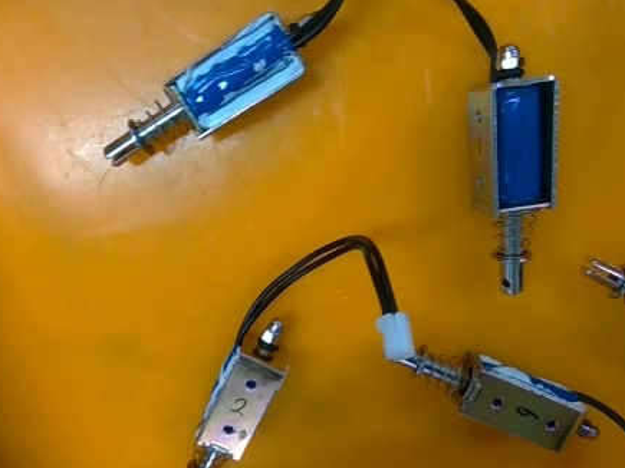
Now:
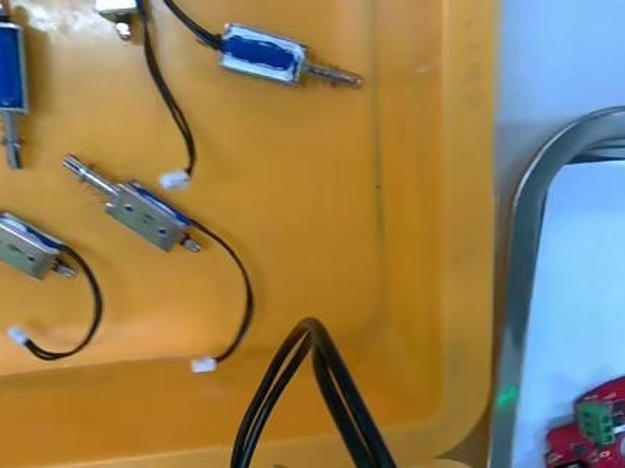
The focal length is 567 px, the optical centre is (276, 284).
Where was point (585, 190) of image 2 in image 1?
out of view
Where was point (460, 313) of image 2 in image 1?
out of view
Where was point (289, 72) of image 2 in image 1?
out of view
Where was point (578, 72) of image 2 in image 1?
out of view
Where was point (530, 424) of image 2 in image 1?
out of view
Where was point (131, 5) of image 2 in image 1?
out of view
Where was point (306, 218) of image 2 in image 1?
out of view
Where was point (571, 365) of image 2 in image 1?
out of view
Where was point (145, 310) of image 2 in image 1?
out of view
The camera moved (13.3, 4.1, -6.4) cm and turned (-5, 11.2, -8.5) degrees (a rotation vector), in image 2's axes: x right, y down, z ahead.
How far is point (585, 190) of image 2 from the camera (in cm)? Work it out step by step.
In image 1: out of view, so can't triangulate
Depth ≈ 23.6 cm
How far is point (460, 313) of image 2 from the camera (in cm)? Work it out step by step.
In image 1: out of view, so can't triangulate
Depth ≈ 18.2 cm
